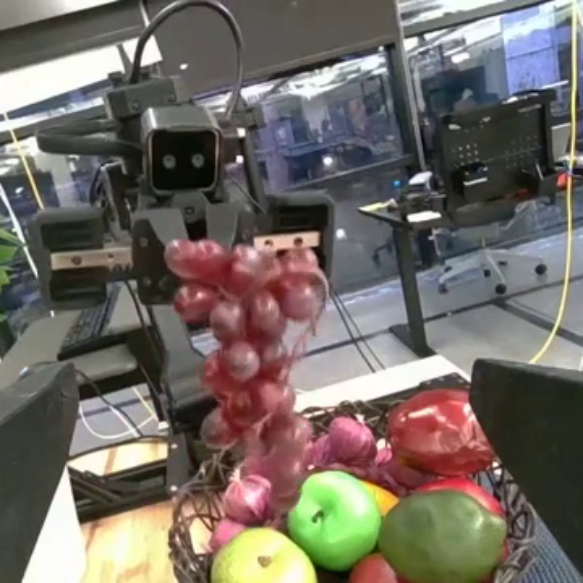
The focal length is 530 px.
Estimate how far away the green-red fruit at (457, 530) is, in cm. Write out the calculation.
Real size ≈ 8.0 cm
Opposite edges: (381, 530), (506, 530)
Size in the image = 506 − 381 = 125 px
Distance from the camera = focal length × real size / size in the image = 530 × 8.0 / 125 = 33.9 cm
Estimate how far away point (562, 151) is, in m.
2.343
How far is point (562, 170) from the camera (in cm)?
230.5
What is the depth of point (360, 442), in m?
0.504
